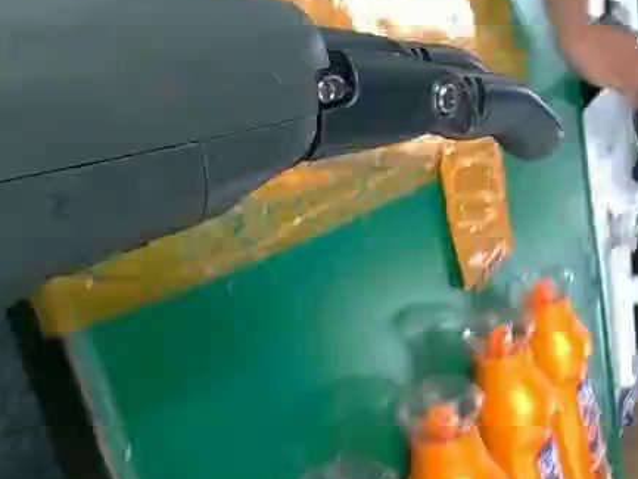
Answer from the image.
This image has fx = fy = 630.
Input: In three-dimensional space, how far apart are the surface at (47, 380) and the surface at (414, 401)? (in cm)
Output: 24.2
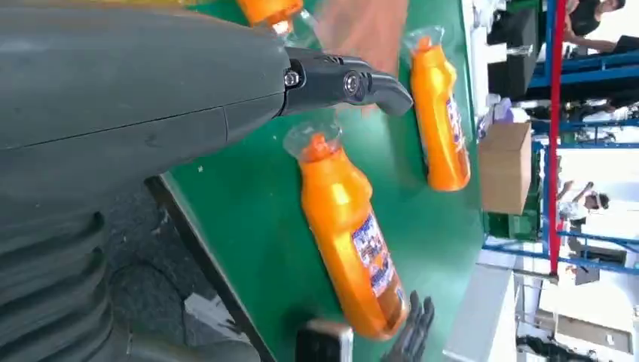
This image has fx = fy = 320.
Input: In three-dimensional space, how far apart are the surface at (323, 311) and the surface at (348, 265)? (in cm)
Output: 8.7
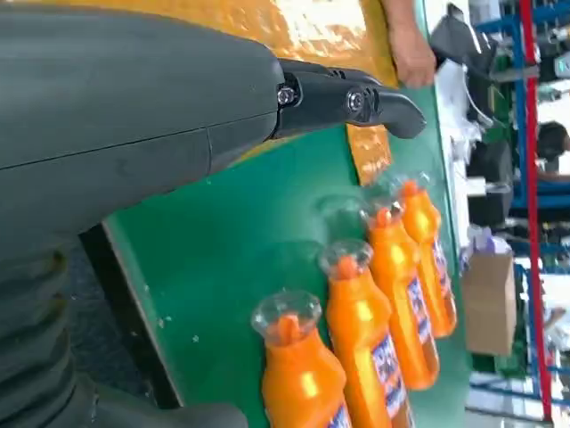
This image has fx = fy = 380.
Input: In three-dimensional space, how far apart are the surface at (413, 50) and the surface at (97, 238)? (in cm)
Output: 57.3
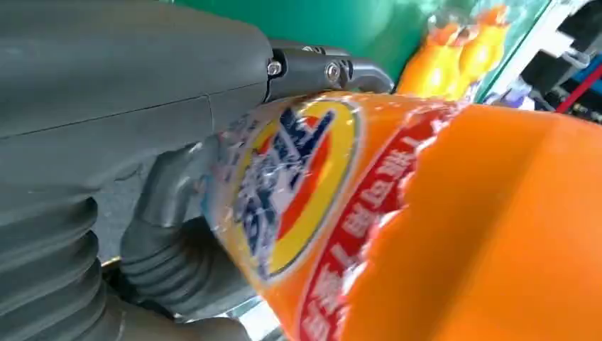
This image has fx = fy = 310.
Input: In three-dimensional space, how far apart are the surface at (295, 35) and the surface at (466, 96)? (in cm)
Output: 34.9
